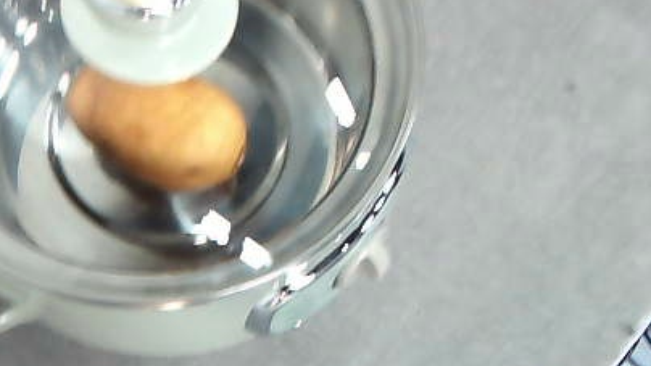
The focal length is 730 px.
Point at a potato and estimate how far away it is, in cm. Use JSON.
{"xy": [176, 137], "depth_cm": 34.5}
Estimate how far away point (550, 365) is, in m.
0.44
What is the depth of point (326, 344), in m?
0.44
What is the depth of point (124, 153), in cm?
36.4
